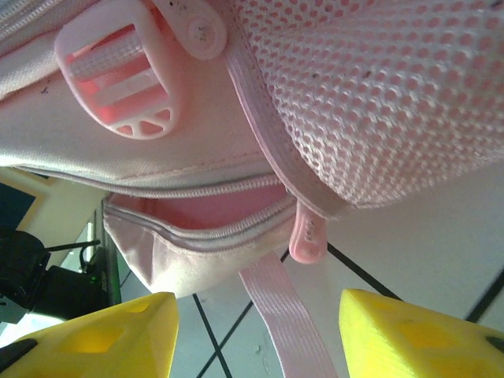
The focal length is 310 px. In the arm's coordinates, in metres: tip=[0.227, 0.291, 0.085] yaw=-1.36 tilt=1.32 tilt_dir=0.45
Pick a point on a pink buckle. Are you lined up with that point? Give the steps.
Pink buckle: pixel (118, 71)
Going straight down, the gripper lands at: (382, 358)
Error right in the image ≈ 0.003 m
Error up in the image ≈ 0.054 m
Image right, in the arm's axes = (cos(yaw), sin(yaw)) = (cos(-1.36), sin(-1.36)) = (0.209, -0.978)
Image up, in the arm's axes = (-sin(yaw), cos(yaw)) = (0.978, 0.209)
Move = error right · image right + error up · image up = 0.003 · (0.209, -0.978) + 0.054 · (0.978, 0.209) = (0.053, 0.008) m
Goal = tip + move = (0.227, 0.291) + (0.053, 0.008) = (0.280, 0.299) m
Length of the move = √(0.053² + 0.008²) = 0.054 m
Lined up (within 0.02 m)? 0.054 ≥ 0.02, so no
